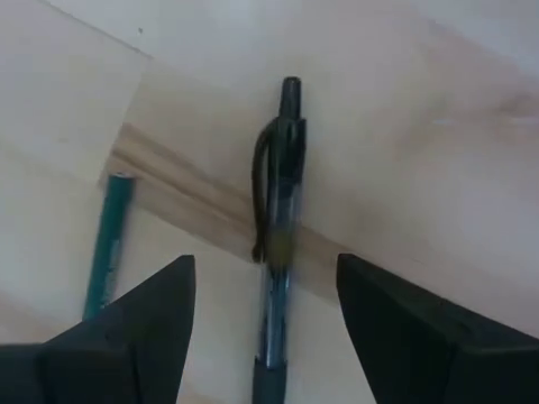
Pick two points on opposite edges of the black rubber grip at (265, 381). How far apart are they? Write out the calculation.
Physical span ≈ 1.1 cm
Edges: (253, 381), (285, 381)
Apparent span = 285 - 253 = 32 px
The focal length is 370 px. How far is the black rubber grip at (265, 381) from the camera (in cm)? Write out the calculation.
Depth = focal length × physical span / apparent span = 370 × 1.1 / 32 = 12.7 cm
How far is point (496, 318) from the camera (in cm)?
11.5
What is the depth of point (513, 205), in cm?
10.7
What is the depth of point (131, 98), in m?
0.108
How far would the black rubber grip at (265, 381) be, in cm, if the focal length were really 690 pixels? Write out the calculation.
Depth = focal length × physical span / apparent span = 690 × 1.1 / 32 = 23.7 cm
